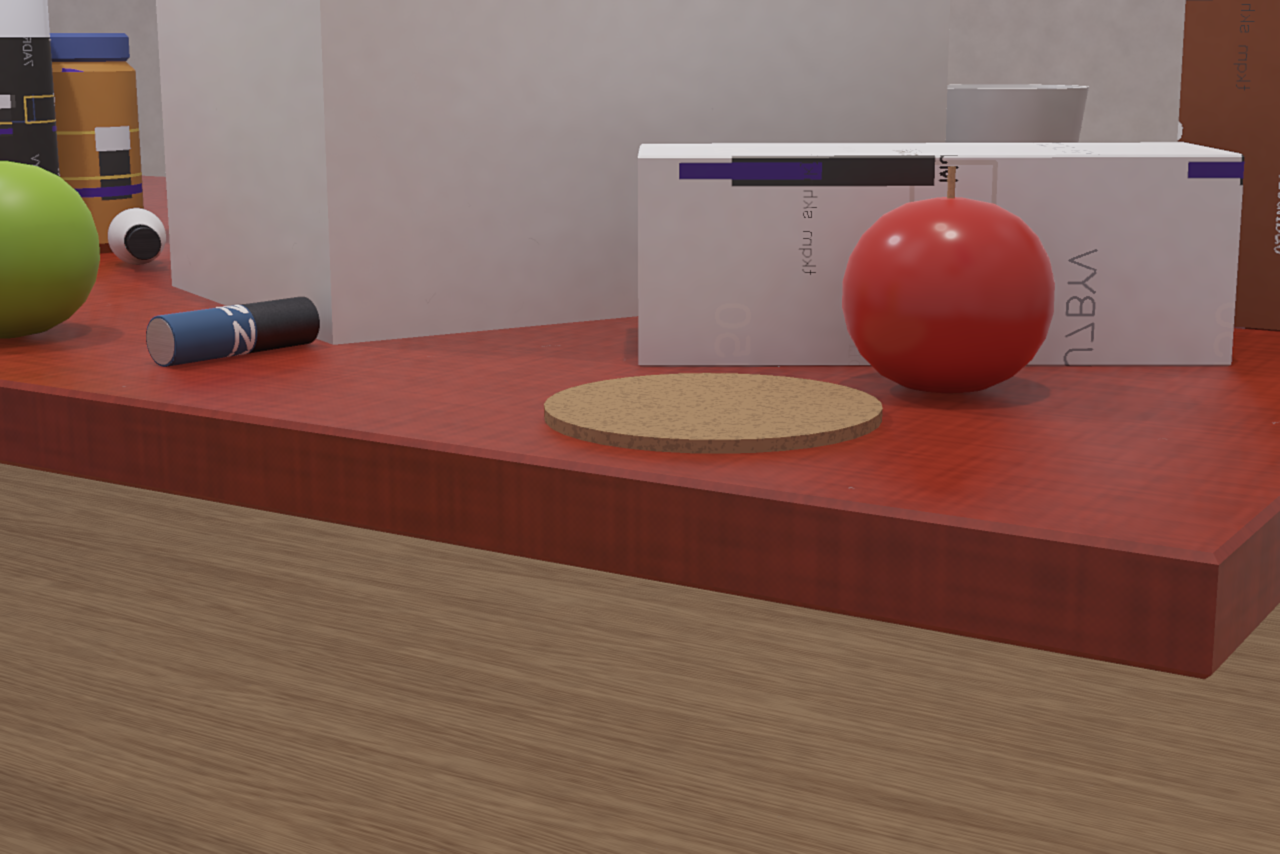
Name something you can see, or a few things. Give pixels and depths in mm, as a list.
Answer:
- box [805,209]: 631 mm
- bulb [137,236]: 904 mm

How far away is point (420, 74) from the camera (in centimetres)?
69.2

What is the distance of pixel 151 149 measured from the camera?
14.688 feet

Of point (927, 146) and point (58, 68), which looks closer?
point (927, 146)

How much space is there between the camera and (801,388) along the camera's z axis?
1.909 ft

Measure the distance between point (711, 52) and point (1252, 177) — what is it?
0.729ft

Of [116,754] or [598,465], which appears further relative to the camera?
[116,754]

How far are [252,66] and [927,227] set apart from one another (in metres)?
0.308

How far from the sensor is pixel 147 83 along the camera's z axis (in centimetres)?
444.4

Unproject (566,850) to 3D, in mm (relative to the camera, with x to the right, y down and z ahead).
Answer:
(-93, 535, 2301)

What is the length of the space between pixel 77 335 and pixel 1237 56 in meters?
0.465

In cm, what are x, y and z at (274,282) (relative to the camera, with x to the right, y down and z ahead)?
(-14.8, -5.9, 74.0)

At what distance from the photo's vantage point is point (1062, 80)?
3.940m

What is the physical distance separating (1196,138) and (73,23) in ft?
13.652

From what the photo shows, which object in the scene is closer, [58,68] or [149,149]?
[58,68]

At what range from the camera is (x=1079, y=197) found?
2.063 ft

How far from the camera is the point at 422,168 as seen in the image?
0.699 m

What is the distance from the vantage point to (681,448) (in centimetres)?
51.0
